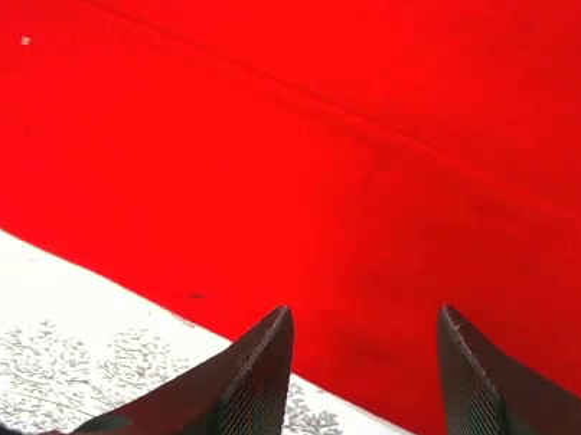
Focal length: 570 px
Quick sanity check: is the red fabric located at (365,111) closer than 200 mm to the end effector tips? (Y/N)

Y

